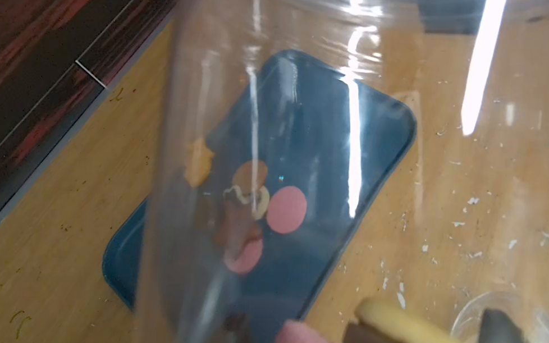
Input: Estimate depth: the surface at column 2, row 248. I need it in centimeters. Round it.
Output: Approximately 52 cm.
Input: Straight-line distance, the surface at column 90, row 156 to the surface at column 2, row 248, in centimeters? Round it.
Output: Straight line: 12 cm.
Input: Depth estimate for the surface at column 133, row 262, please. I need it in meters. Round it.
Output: Roughly 0.44 m from the viewpoint.
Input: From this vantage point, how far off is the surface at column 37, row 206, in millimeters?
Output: Somewhere near 524 mm.
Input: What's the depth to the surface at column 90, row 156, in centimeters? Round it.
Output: About 53 cm.
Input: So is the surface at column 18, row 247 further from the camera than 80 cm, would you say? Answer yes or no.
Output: No
